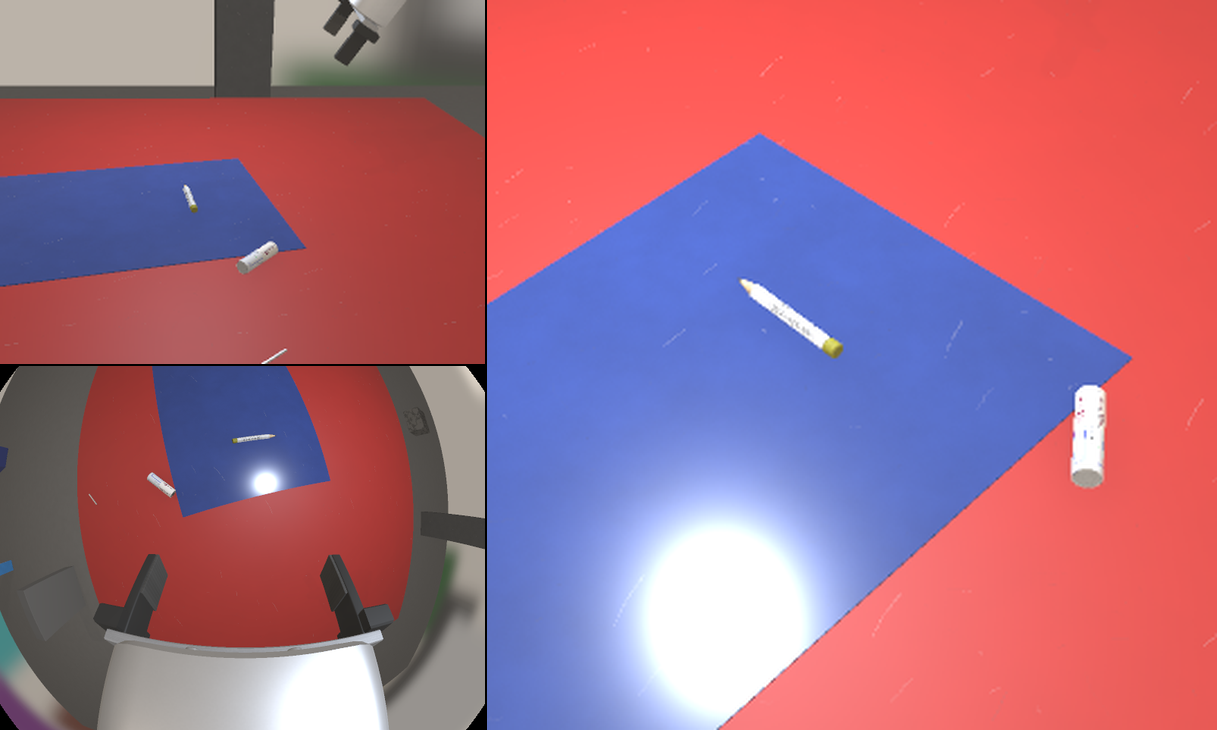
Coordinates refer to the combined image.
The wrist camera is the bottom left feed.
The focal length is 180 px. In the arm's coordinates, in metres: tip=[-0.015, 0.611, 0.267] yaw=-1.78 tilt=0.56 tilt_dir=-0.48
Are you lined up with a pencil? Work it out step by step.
Pencil: at (252, 438)
Spot straight below the gripper: (222, 530)
Offset right in the picture ≈ 0.061 m
Offset up in the picture ≈ 0.195 m
Picture right, in the arm's axes = (cos(yaw), sin(yaw)) = (cos(-1.78), sin(-1.78)) = (-0.208, -0.978)
Picture up, in the arm's axes = (-sin(yaw), cos(yaw)) = (0.978, -0.208)
Move = offset right · picture right + offset up · picture up = 0.061 · (-0.208, -0.978) + 0.195 · (0.978, -0.208) = (0.178, -0.100) m
Goal = tip + move = (-0.015, 0.611) + (0.178, -0.100) = (0.163, 0.511) m
Distance to move = √(0.178² + (-0.100)²) = 0.204 m
Lined up (within 0.02 m)? 0.204 ≥ 0.02, so no
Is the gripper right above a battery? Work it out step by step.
Battery: at (161, 484)
Spot straight below the gripper: (222, 530)
Offset right in the picture ≈ -0.120 m
Offset up in the picture ≈ 0.094 m
Picture right, in the arm's axes = (cos(yaw), sin(yaw)) = (cos(-1.78), sin(-1.78)) = (-0.208, -0.978)
Picture up, in the arm's axes = (-sin(yaw), cos(yaw)) = (0.978, -0.208)
Move = offset right · picture right + offset up · picture up = -0.120 · (-0.208, -0.978) + 0.094 · (0.978, -0.208) = (0.117, 0.098) m
Goal = tip + move = (-0.015, 0.611) + (0.117, 0.098) = (0.102, 0.709) m
Distance to move = √(0.117² + 0.098²) = 0.153 m
Lined up (within 0.02 m)? 0.153 ≥ 0.02, so no
